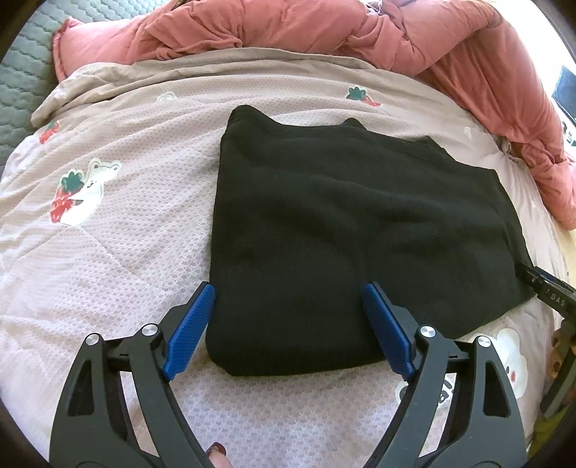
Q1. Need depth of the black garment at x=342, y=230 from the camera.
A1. Maybe 136 millimetres.

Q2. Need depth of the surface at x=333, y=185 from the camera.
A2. Maybe 155 millimetres.

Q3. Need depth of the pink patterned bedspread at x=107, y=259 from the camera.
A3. Maybe 125 millimetres.

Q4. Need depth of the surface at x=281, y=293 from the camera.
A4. Maybe 112 millimetres.

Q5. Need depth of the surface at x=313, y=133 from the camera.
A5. Maybe 206 millimetres.

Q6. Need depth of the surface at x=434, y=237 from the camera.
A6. Maybe 138 millimetres.

